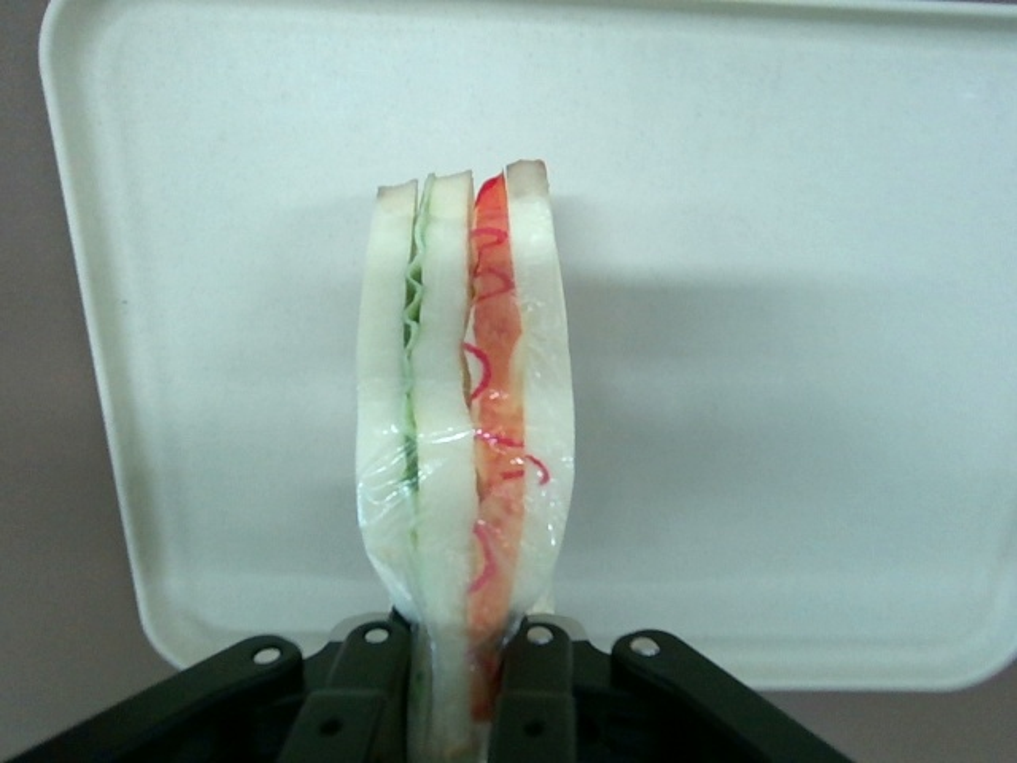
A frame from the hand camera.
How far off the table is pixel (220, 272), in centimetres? 0.0 cm
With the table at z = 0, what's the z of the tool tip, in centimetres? 8.1 cm
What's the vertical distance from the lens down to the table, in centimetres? 21.9 cm
